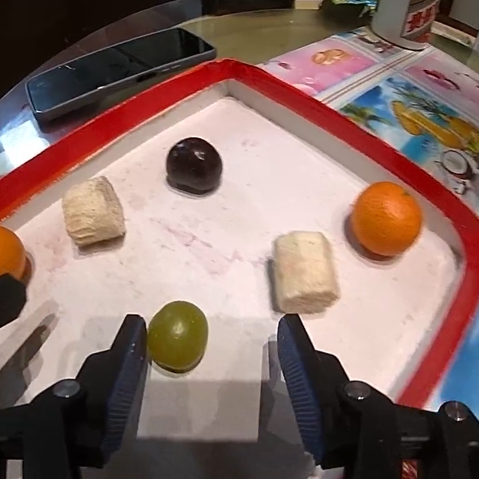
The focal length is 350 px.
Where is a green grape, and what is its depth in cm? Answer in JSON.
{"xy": [178, 329], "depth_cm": 12.3}
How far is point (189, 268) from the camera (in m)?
0.159
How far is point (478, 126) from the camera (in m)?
0.241
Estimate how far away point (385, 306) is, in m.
0.147
